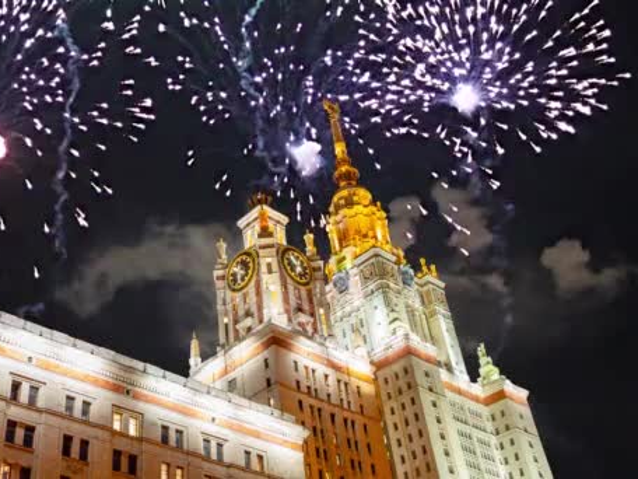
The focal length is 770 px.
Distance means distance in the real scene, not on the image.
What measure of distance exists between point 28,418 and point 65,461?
4.22m

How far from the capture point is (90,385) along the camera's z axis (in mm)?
61545

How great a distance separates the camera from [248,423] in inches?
2820

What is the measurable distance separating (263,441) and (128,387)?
15154 mm

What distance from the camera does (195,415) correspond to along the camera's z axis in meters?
67.8

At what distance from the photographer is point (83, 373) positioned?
61.6m

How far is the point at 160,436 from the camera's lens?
211 ft

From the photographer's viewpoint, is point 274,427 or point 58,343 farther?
point 274,427

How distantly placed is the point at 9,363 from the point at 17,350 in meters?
1.33

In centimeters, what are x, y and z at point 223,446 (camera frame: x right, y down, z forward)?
(-863, 1850, 6860)

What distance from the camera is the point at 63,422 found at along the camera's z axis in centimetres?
5804

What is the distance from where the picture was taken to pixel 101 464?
58.6 metres

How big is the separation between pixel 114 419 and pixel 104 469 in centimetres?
461

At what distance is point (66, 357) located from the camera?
200ft

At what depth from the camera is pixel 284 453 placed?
73.4m

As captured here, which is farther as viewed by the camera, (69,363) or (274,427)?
(274,427)

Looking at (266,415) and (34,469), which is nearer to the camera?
(34,469)

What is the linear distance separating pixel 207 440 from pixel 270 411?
32.4 ft

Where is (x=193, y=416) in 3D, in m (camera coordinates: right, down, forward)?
(-11.10, 15.65, 67.57)

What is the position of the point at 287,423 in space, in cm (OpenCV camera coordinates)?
(-311, 1796, 7494)

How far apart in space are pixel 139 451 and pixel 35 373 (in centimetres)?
1064
